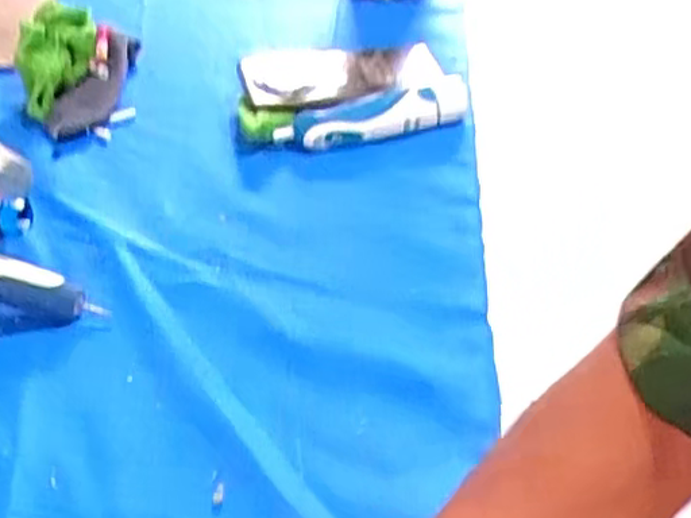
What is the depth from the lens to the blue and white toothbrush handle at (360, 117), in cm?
64.8
